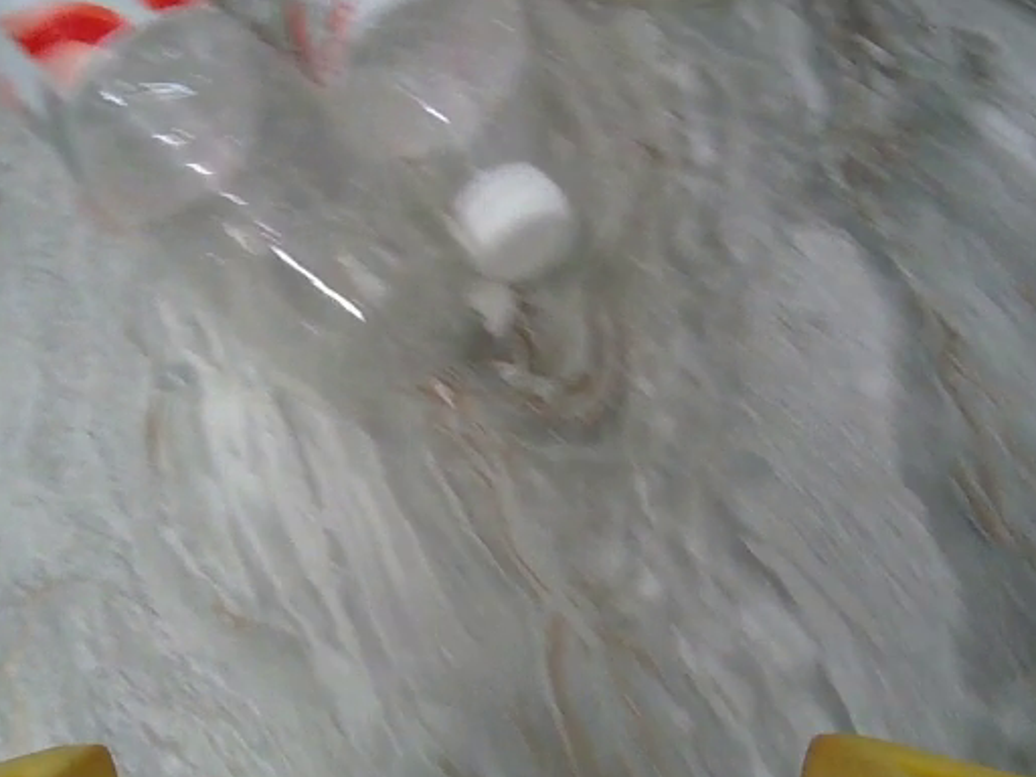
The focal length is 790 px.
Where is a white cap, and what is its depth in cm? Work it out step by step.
Pixel: (512, 215)
Endpoints: (483, 173), (545, 270)
Apparent size = √((545 - 483)² + (270 - 173)²) = 115 px
True size ≈ 3.4 cm
Distance = focal length × true size / apparent size = 790 × 3.4 / 115 = 23.4 cm
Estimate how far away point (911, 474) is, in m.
0.241
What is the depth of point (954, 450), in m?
0.246
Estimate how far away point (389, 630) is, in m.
0.214
